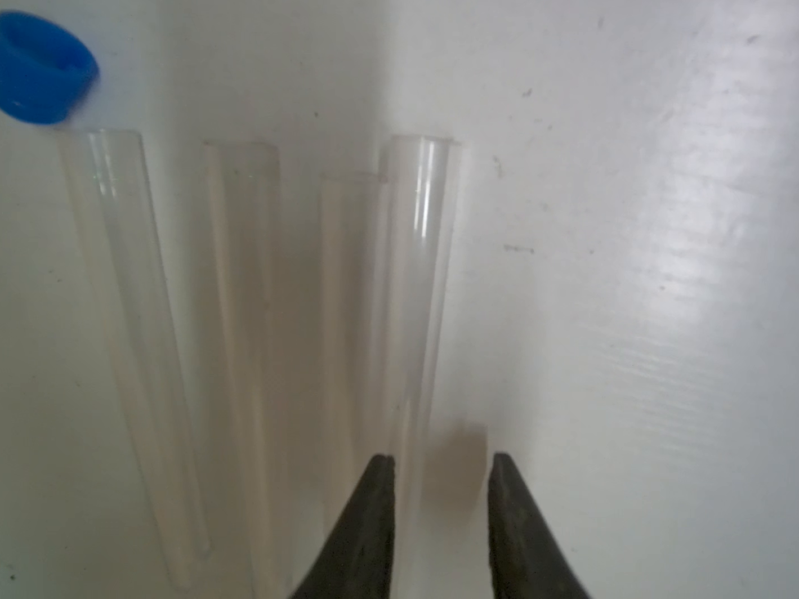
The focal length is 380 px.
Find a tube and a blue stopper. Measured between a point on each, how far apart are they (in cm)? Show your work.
Tube: at (100, 156), depth ≈ 10.0 cm
Blue stopper: at (44, 67), depth ≈ 8.5 cm
Offset across the image ≈ 1.5 cm
Depth offset = 10.0 − 8.5 = 1.5 cm
Distance = √(offset across the image² + depth offset²) = √(1.5² + 1.5²) = 2.1 cm
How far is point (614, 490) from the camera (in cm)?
10.3
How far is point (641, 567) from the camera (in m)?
0.109
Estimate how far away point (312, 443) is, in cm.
11.7
